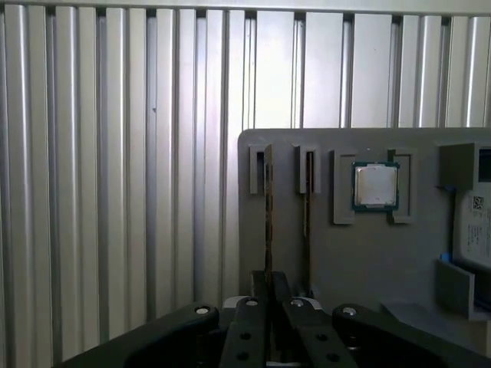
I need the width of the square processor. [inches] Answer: 1.4
